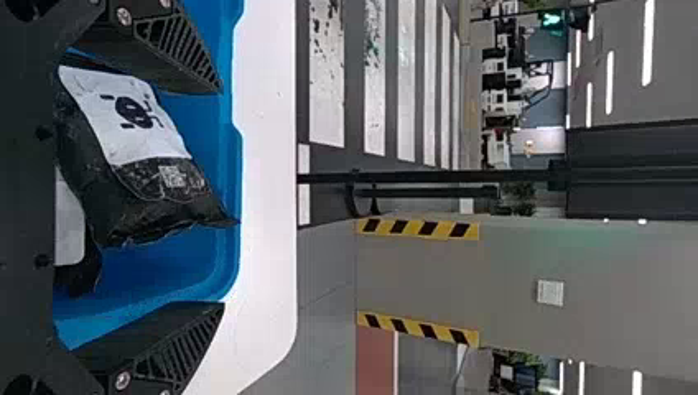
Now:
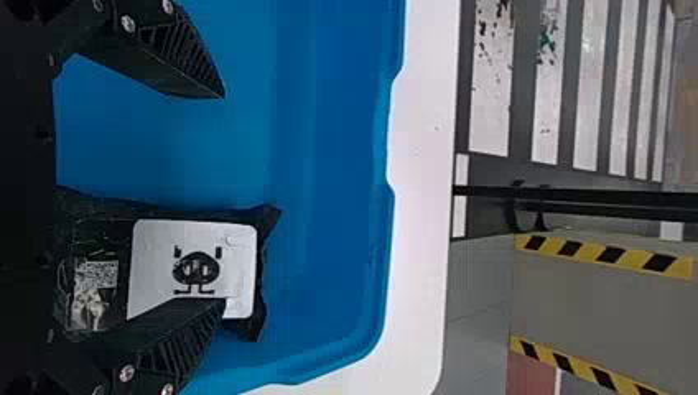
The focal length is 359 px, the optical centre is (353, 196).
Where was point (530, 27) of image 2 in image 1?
[357, 31]
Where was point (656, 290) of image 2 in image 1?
[458, 252]
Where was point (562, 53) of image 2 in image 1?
[383, 59]
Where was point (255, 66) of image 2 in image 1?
out of view
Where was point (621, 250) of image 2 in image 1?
[435, 224]
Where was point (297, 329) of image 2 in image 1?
[141, 283]
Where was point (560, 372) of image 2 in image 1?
[397, 336]
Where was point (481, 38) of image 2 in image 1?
[315, 35]
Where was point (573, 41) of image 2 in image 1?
[392, 50]
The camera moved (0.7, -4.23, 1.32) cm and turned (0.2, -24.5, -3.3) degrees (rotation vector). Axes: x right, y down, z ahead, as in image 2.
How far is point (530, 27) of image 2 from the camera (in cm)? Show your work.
Same point in image 1: (357, 31)
Lens distortion: small
Without the rotation = (357, 31) rotated by (-0.2, 24.5, 3.3) degrees = (532, 20)
Disparity in y = 20 - 27 = -7 px, too small to triangulate
Depth by eye ≈ 215.1 cm
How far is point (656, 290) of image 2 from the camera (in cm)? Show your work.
Same point in image 1: (458, 252)
Lens distortion: small
Without the rotation = (458, 252) rotated by (-0.2, 24.5, 3.3) degrees = (658, 281)
Disparity in y = 281 - 290 = -9 px, too small to triangulate
Depth by eye ≈ 164.2 cm
